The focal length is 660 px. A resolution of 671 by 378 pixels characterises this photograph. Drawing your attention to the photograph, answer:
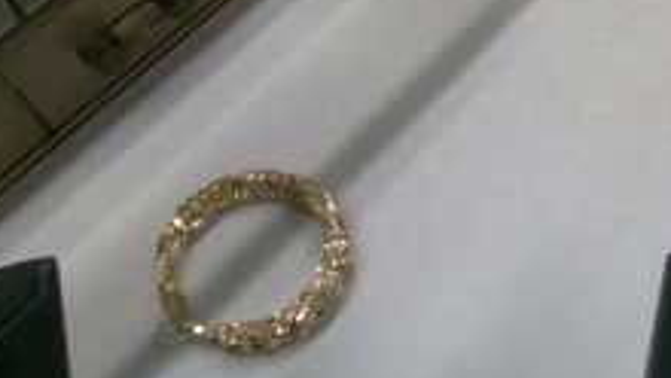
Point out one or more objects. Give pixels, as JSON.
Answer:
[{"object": "bracelet", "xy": [254, 260]}]

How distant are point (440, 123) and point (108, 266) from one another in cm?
8.9

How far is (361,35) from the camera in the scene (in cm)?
19.0

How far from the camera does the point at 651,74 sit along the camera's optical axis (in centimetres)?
16.5

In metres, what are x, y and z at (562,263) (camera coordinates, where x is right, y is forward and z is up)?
(0.047, 0.140, -0.016)

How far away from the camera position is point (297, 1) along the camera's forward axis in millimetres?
203

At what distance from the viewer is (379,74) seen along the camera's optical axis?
0.591 feet

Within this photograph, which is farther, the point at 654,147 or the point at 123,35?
the point at 123,35

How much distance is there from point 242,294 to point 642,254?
0.277 ft

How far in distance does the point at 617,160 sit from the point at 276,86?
0.09 metres

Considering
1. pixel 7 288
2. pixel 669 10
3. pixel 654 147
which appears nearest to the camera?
pixel 7 288

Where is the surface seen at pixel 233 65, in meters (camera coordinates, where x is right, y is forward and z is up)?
(-0.030, 0.192, 0.035)

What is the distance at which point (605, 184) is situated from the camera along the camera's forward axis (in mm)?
150

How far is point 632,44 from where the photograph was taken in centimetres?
17.1

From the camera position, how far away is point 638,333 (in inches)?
5.08

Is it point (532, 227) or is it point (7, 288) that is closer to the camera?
point (7, 288)

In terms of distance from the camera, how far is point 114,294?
0.504 ft

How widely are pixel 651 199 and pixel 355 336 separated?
0.07 metres
